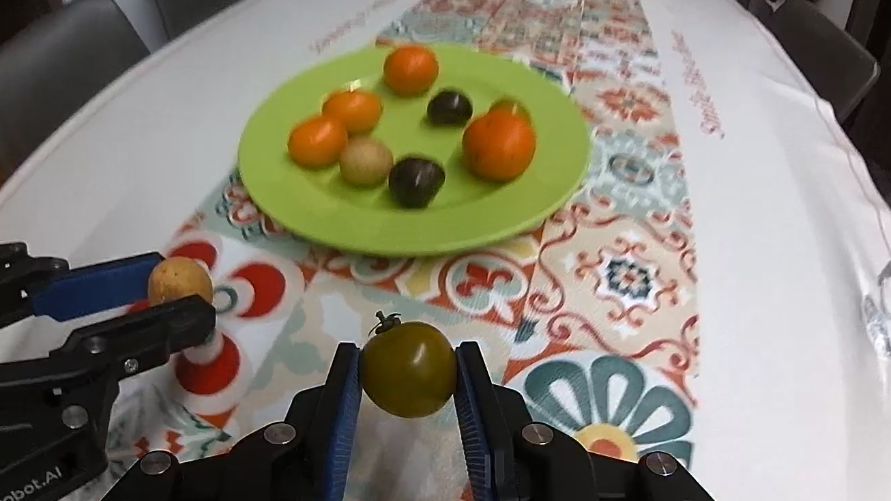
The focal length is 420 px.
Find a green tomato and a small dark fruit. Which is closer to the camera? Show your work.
Green tomato: at (406, 366), depth ≈ 11.0 cm
Small dark fruit: at (418, 179), depth ≈ 20.8 cm
Compare the depths: 11.0 < 20.8
Closer: green tomato
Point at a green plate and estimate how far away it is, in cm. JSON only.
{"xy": [471, 212], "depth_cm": 20.5}
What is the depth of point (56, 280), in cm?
10.7
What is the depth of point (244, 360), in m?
0.174
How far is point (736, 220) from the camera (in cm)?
21.4
